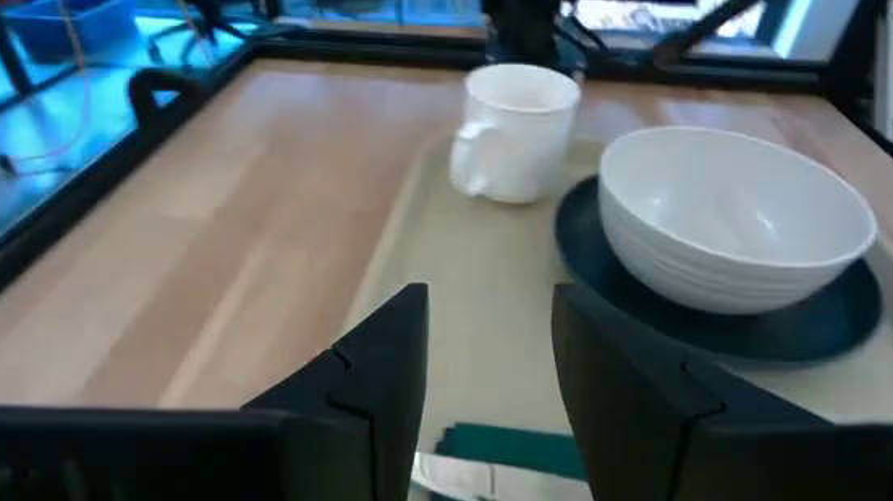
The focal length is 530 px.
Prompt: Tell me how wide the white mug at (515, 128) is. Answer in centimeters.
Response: 8.1 centimeters

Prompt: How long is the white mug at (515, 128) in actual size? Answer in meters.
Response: 0.116 meters

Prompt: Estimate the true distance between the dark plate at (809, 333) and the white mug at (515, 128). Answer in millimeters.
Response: 221 millimeters

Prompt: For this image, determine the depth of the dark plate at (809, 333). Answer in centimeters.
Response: 30.3 centimeters

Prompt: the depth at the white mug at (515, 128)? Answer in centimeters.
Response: 38.0 centimeters

